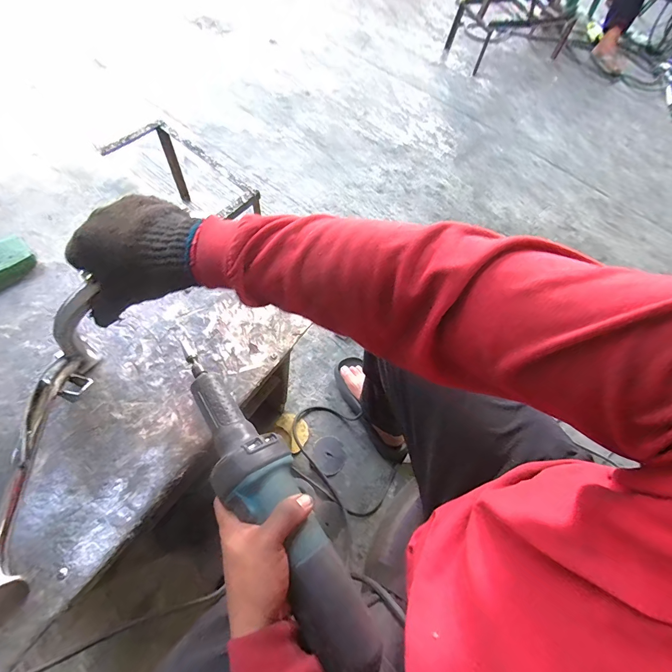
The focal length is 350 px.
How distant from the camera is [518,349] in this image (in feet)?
0.73

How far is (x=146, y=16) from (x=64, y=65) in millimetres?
568

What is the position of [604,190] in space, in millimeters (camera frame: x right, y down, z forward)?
(1165, -633, 1509)

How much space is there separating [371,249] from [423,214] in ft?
3.82

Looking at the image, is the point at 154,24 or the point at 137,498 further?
the point at 154,24

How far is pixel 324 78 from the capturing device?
158.5cm

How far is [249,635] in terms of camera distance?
0.29m

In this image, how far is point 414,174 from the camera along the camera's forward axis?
1390 millimetres

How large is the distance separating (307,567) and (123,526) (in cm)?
24.9

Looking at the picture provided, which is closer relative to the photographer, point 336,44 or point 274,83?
point 274,83

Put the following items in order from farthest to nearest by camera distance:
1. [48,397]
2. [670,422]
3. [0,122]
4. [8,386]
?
1. [0,122]
2. [8,386]
3. [48,397]
4. [670,422]

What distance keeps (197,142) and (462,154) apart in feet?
3.52

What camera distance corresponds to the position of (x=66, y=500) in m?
0.42

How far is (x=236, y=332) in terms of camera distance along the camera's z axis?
1.784 feet

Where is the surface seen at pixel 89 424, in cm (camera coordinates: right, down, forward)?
(-32.8, 11.7, 46.1)

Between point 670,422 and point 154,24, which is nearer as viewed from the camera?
point 670,422

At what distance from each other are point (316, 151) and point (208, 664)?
58.06 inches

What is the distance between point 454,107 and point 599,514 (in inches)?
73.36

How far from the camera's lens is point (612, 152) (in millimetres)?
1640

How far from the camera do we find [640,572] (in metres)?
0.19

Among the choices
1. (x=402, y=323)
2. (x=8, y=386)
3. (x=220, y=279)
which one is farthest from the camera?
(x=8, y=386)

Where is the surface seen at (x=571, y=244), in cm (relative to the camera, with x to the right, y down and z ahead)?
(98.7, -38.5, 145.4)

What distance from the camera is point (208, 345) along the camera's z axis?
0.53 metres
